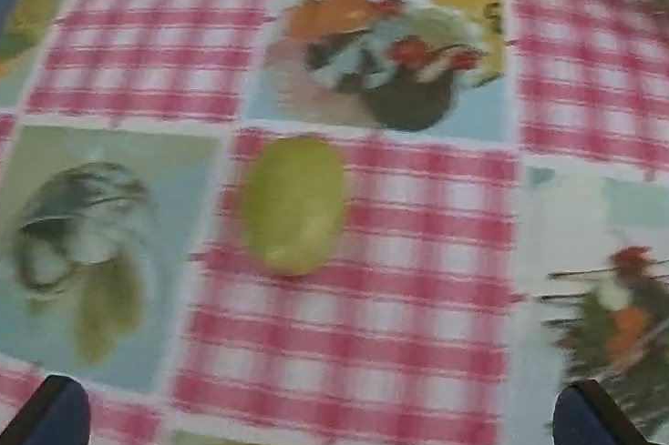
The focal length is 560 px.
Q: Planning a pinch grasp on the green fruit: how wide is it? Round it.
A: 4 cm
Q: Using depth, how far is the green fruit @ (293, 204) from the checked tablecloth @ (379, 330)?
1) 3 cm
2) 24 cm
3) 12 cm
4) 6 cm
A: 4)
